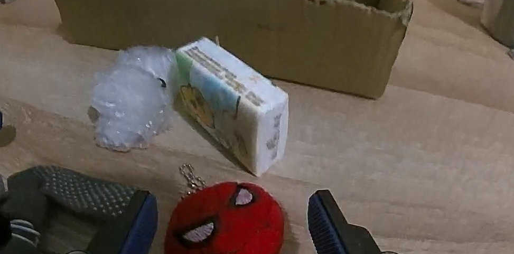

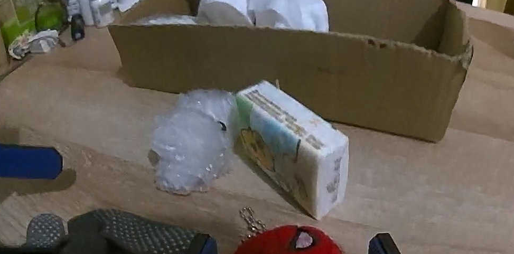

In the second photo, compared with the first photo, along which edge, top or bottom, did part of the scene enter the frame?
top
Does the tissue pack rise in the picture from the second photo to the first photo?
yes
